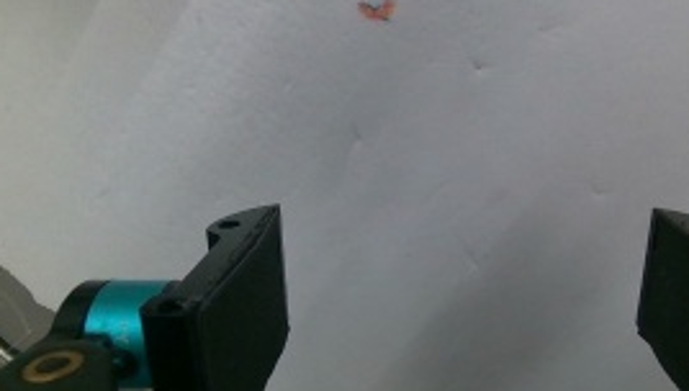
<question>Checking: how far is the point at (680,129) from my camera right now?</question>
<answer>12.2 centimetres</answer>
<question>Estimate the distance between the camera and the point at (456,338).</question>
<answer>14.5 centimetres</answer>
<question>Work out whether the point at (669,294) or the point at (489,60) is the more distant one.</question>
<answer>The point at (489,60)</answer>
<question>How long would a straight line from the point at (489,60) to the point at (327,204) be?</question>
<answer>5.5 centimetres</answer>
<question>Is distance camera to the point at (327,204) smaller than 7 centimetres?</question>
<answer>Nope</answer>
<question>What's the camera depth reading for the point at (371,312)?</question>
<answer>15.0 centimetres</answer>
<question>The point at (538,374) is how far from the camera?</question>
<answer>14.0 centimetres</answer>
